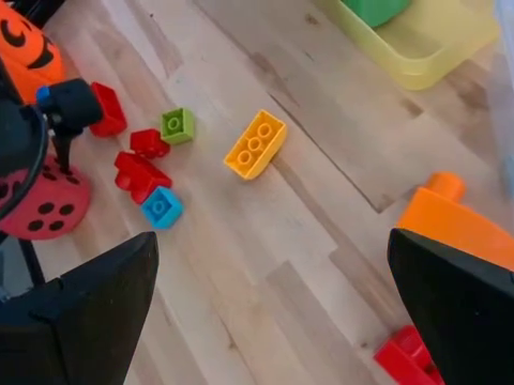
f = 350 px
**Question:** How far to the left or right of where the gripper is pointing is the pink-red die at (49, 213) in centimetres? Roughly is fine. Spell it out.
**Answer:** Left: twenty-four centimetres.

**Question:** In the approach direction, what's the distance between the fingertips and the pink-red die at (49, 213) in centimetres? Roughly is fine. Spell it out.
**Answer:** Twenty-six centimetres.

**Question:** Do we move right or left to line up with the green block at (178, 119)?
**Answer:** Left.

